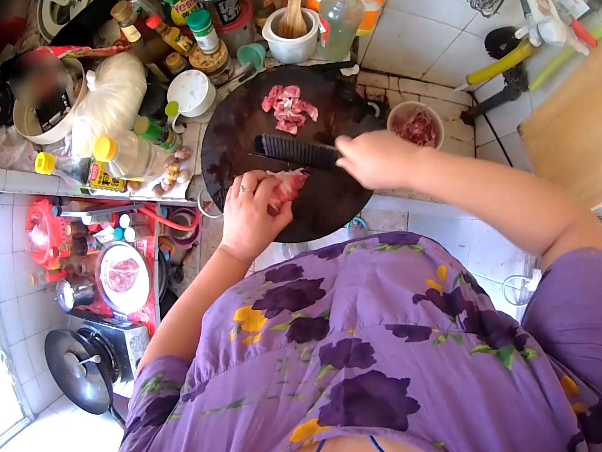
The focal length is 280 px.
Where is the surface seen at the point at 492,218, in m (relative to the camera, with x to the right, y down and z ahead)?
(0.219, -0.010, 0.271)

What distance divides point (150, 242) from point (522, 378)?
37.88 inches

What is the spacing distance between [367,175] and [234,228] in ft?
0.671

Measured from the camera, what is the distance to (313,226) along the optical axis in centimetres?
47.1

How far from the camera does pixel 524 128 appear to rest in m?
0.425

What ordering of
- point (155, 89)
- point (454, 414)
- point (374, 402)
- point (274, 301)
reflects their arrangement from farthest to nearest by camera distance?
1. point (155, 89)
2. point (274, 301)
3. point (374, 402)
4. point (454, 414)

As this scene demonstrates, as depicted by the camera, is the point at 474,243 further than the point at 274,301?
Yes

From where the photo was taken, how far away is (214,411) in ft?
0.593

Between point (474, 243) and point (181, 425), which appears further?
point (474, 243)

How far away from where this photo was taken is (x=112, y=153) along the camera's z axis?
36.6cm

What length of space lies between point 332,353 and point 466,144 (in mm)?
835

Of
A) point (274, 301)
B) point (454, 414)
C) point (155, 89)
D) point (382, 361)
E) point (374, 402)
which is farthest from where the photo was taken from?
point (155, 89)

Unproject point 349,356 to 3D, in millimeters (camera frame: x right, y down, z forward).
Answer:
(36, 99, 197)

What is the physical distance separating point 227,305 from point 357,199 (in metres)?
0.286

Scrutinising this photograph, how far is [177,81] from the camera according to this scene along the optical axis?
1.364 ft

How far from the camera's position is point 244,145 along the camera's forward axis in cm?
46.8

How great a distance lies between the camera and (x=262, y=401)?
182 millimetres

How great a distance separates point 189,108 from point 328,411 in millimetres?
464

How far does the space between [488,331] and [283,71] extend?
0.539m

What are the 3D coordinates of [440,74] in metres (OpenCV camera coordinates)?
(0.429, -0.476, 0.716)

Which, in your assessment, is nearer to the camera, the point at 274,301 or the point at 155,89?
the point at 274,301

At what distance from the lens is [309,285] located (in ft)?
0.905

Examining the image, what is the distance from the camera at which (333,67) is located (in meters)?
0.509
